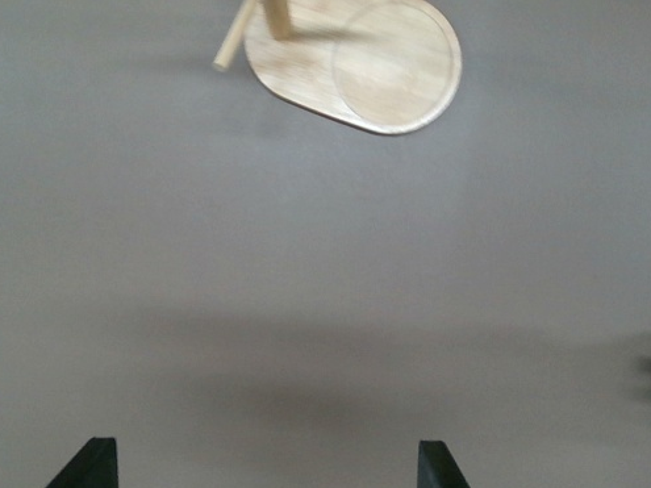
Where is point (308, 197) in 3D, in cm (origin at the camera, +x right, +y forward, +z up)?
(-1.8, 52.8, 4.7)

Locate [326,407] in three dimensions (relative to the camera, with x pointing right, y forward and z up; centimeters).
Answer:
(0.1, 54.3, -17.5)

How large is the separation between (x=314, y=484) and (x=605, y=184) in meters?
0.44

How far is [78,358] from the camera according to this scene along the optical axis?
0.53m

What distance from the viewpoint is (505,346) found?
1.784 feet

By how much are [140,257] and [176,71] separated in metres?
0.20

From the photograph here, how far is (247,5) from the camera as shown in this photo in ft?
1.23

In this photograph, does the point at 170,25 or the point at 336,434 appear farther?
the point at 336,434

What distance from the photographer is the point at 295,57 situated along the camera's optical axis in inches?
20.15

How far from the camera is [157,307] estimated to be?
53.1cm

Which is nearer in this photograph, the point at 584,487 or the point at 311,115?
the point at 311,115

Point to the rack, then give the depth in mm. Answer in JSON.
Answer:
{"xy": [383, 59], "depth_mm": 514}

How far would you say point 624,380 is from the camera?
1.805 feet

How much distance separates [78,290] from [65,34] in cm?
26.3

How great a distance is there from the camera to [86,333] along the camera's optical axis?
53.1cm

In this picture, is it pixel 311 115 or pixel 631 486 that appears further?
pixel 631 486

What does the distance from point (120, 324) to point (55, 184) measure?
0.16 metres

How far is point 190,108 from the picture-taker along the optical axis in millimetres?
519
